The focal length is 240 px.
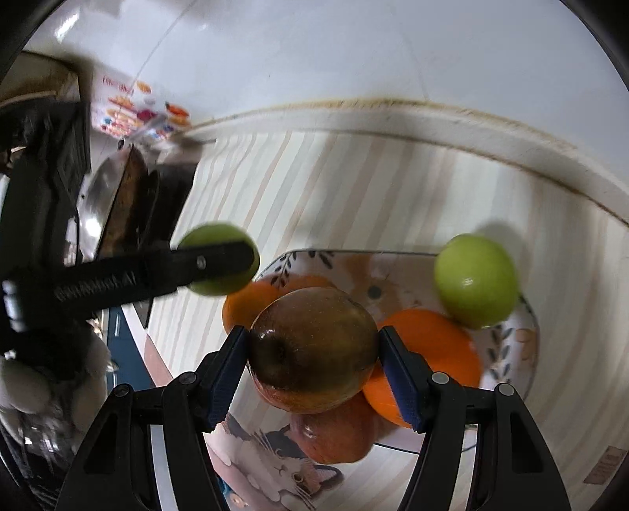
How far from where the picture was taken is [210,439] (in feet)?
0.972

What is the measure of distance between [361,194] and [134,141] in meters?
0.979

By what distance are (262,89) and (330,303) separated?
0.919 ft

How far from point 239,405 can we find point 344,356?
0.839 feet

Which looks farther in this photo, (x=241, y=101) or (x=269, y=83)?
(x=241, y=101)

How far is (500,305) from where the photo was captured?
10.5 cm

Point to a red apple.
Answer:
(338,432)

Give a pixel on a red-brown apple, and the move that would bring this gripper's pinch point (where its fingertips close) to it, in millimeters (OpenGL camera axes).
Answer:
(312, 348), offset (-1, 4, 34)

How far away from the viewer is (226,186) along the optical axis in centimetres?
36.8

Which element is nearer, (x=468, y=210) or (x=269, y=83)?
(x=468, y=210)

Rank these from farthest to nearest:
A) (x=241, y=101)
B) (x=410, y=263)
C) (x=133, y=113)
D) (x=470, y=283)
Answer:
(x=133, y=113), (x=241, y=101), (x=410, y=263), (x=470, y=283)

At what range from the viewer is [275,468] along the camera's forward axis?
8.95 inches

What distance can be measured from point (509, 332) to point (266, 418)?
0.268 m

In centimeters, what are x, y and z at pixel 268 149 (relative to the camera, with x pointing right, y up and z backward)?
(-6.6, 17.6, -33.0)

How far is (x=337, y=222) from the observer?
0.247 metres

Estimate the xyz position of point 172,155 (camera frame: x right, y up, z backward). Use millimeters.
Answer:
(-421, 339, -588)

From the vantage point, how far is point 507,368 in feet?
0.413

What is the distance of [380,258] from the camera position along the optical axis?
0.190 meters

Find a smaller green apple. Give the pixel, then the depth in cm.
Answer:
(475, 281), 11.0 cm

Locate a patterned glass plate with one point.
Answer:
(526,342)

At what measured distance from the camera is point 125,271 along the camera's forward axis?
2.63 inches
